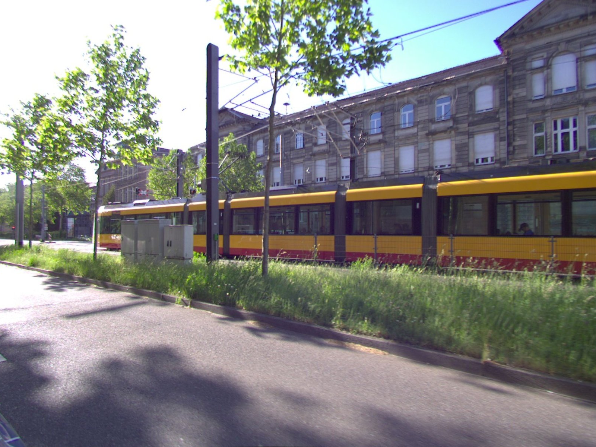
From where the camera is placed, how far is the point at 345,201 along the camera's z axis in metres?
17.2

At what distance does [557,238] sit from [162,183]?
46.3 metres

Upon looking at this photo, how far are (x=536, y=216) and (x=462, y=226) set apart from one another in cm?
198

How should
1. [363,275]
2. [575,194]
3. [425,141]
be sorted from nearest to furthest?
1. [363,275]
2. [575,194]
3. [425,141]

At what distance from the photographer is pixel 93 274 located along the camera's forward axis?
31.8 feet

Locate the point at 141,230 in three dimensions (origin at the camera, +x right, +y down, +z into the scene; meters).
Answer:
(-5.70, 0.26, 13.20)

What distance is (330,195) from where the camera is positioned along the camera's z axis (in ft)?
49.5

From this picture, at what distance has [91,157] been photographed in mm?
12984

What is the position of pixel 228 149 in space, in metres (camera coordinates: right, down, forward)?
(-7.92, -8.14, 41.80)

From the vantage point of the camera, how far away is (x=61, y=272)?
10859 mm

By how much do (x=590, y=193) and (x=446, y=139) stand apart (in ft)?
87.7

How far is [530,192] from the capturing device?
42.8 feet

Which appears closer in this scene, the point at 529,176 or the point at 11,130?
the point at 529,176

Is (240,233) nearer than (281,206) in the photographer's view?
No

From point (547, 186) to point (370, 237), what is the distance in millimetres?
5542

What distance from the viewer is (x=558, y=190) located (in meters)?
12.6

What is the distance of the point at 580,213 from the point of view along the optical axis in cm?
1033

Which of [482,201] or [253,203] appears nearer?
[482,201]

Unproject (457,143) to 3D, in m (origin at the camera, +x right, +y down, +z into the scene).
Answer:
(14.54, -7.07, 34.80)

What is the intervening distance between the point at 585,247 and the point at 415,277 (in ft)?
20.2

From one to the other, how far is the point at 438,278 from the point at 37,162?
20076 millimetres

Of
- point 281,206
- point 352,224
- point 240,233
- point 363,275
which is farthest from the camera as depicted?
point 240,233

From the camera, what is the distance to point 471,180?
1207 centimetres
